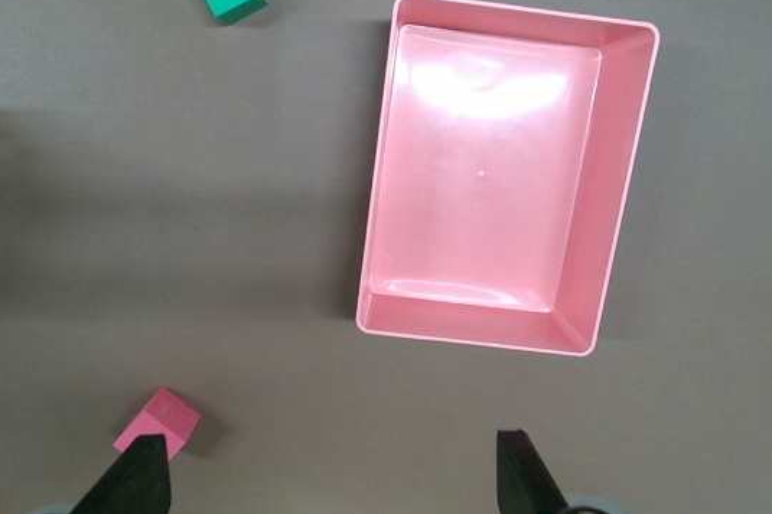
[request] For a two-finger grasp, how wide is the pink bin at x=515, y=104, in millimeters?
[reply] 254 mm
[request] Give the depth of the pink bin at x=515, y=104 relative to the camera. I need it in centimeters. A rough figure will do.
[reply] 60 cm
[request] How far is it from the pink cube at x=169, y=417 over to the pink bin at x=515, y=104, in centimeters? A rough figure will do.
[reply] 53 cm
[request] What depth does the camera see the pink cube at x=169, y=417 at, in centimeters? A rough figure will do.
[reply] 64 cm
